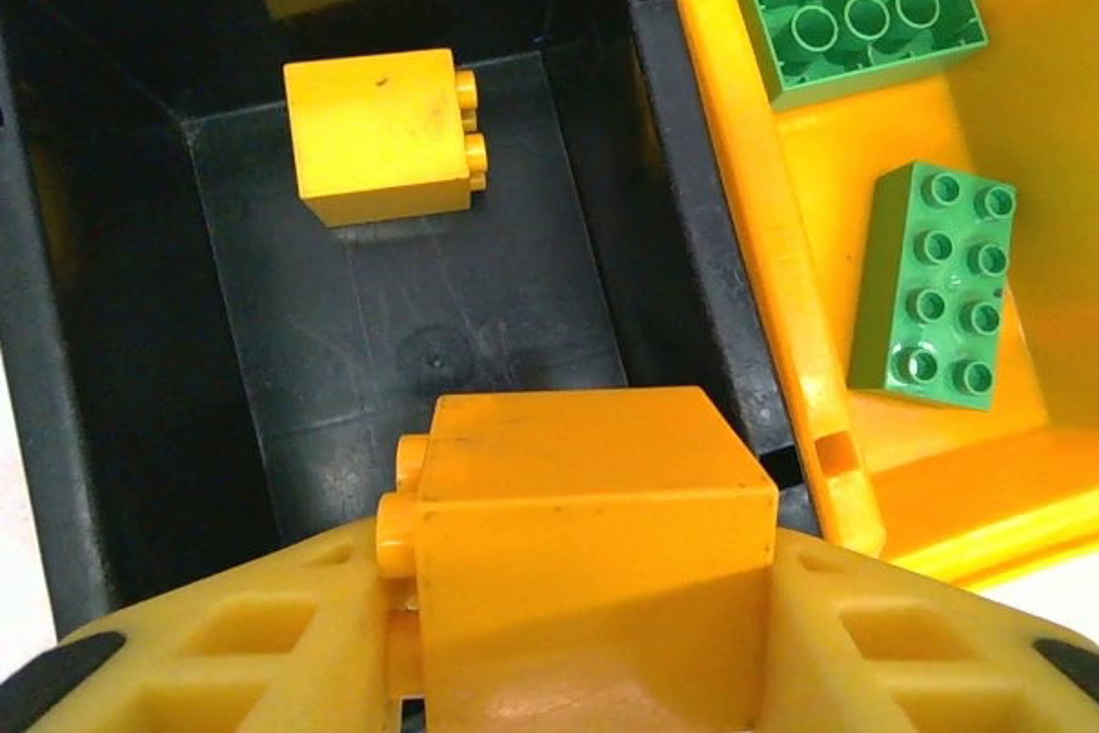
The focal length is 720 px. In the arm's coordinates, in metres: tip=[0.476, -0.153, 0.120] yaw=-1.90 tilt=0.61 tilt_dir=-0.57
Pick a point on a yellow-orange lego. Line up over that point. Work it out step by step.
Yellow-orange lego: pixel (574, 488)
Going straight down, the gripper lands at: (576, 563)
Error right in the picture ≈ -0.004 m
Error up in the picture ≈ 0.012 m
Picture right, in the arm's axes = (cos(yaw), sin(yaw)) = (cos(-1.90), sin(-1.90)) = (-0.323, -0.946)
Picture up, in the arm's axes = (-sin(yaw), cos(yaw)) = (0.946, -0.323)
Move = error right × picture right + error up × picture up = -0.004 × (-0.323, -0.946) + 0.012 × (0.946, -0.323) = (0.013, 0.000) m
Target = tip + move = (0.476, -0.153) + (0.013, 0.000) = (0.489, -0.153) m
Distance to move = √(0.013² + 0.000²) = 0.013 m
Lined up before the move (within 0.02 m)? 0.013 < 0.02, so yes
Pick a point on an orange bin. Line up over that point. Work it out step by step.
Orange bin: pixel (1074, 224)
Going straight down, the gripper lands at: (576, 563)
Error right in the picture ≈ 0.145 m
Error up in the picture ≈ 0.068 m
Picture right, in the arm's axes = (cos(yaw), sin(yaw)) = (cos(-1.90), sin(-1.90)) = (-0.323, -0.946)
Picture up, in the arm's axes = (-sin(yaw), cos(yaw)) = (0.946, -0.323)
Move = error right × picture right + error up × picture up = 0.145 × (-0.323, -0.946) + 0.068 × (0.946, -0.323) = (0.017, -0.159) m
Target = tip + move = (0.476, -0.153) + (0.017, -0.159) = (0.493, -0.312) m
Distance to move = √(0.017² + (-0.159)²) = 0.160 m
Lined up before the move (within 0.02 m)? 0.160 ≥ 0.02, so no
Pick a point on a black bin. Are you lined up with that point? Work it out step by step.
Black bin: pixel (110, 315)
Going straight down, the gripper lands at: (576, 563)
Error right in the picture ≈ -0.077 m
Error up in the picture ≈ 0.035 m
Picture right, in the arm's axes = (cos(yaw), sin(yaw)) = (cos(-1.90), sin(-1.90)) = (-0.323, -0.946)
Picture up, in the arm's axes = (-sin(yaw), cos(yaw)) = (0.946, -0.323)
Move = error right × picture right + error up × picture up = -0.077 × (-0.323, -0.946) + 0.035 × (0.946, -0.323) = (0.058, 0.062) m
Target = tip + move = (0.476, -0.153) + (0.058, 0.062) = (0.534, -0.091) m
Distance to move = √(0.058² + 0.062²) = 0.085 m
Lined up (within 0.02 m)? 0.085 ≥ 0.02, so no
